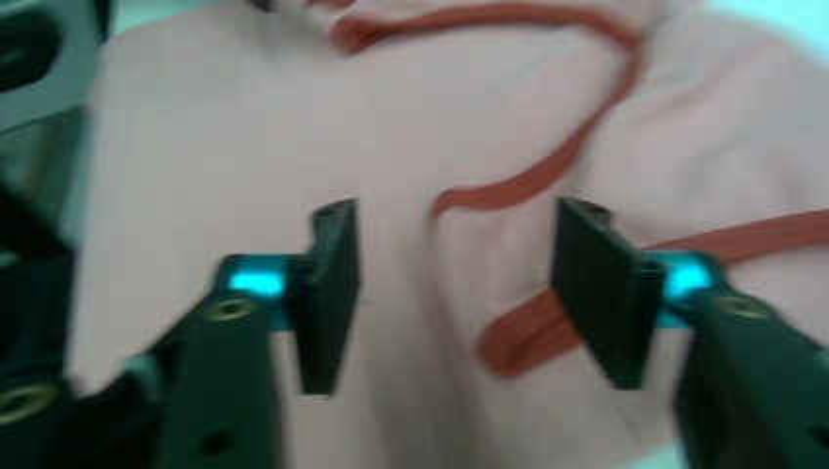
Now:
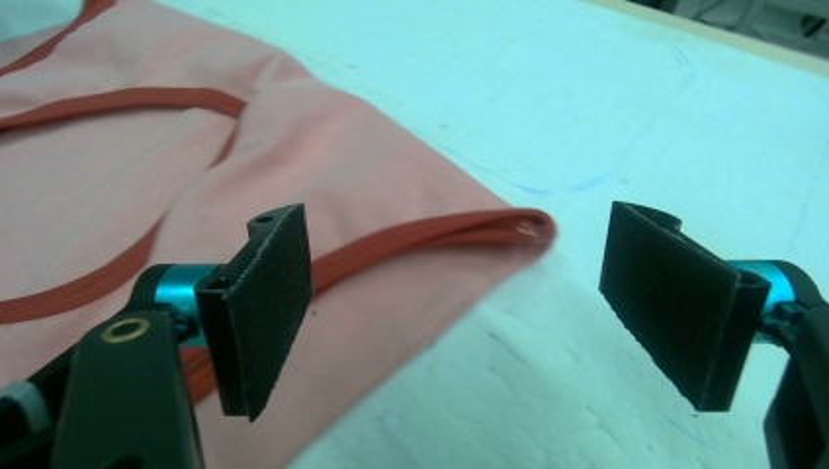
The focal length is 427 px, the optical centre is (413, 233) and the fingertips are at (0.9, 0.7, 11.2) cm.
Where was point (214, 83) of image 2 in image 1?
[601, 1]
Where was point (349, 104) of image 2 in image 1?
[768, 48]
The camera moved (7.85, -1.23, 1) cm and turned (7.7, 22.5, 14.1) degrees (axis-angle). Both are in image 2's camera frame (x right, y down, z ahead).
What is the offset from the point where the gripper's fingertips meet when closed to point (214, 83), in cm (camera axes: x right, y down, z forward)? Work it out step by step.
Same point in image 1: (601, 1)
Lens distortion: small
Corrected for the turn = (601, 1) rotated by (-7.7, -22.5, -14.1) degrees = (372, 68)
Parallax in x = 372 - 214 = 158 px
Pixels from centre = 372 - 413 = -41 px
Depth = (focal length * move right - pixels from centre * move ahead) / parallax = (427 * 7.85 - (-41) * 1) / 158 = (3351.95 - (-41)) / 158 = 3392.95 / 158 = 21.5 cm
Right of the camera ~ -10.2 cm
Down from the camera ~ -7.7 cm
From the fingertips = (right, down, depth) - fingertips = (-10.2, -7.7, 21.5) - (0.9, 0.7, 11.2) = (-11.1, -8.4, 10.3) cm
If I closed now, would that point be between the fingertips? no
